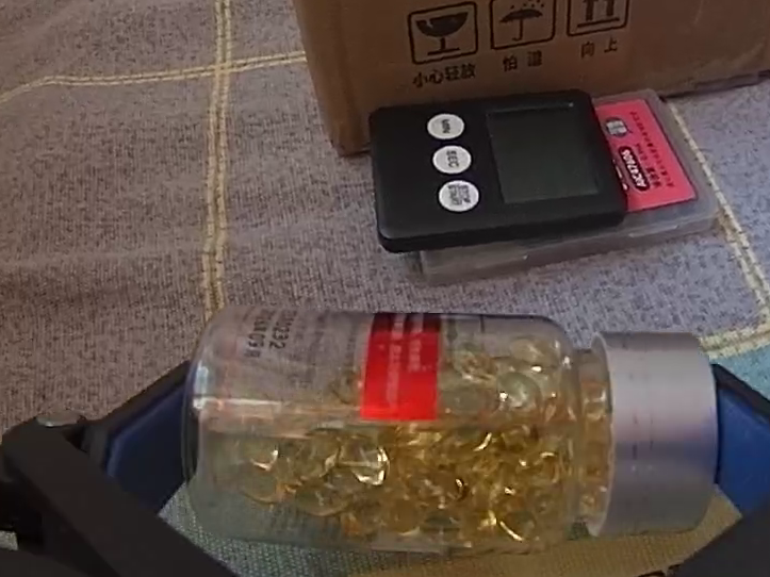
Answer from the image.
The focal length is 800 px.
Edge to edge, the black digital timer seen at column 524, row 164 spans 6.9 cm.
Straight-line distance, the black digital timer seen at column 524, row 164 to the box seen at column 436, row 0: 5.3 cm.
The depth of the black digital timer seen at column 524, row 164 is 22.9 cm.
Out of the box seen at column 436, row 0 and the grey woven cloth seen at column 116, row 164, the one further from the camera is the grey woven cloth.
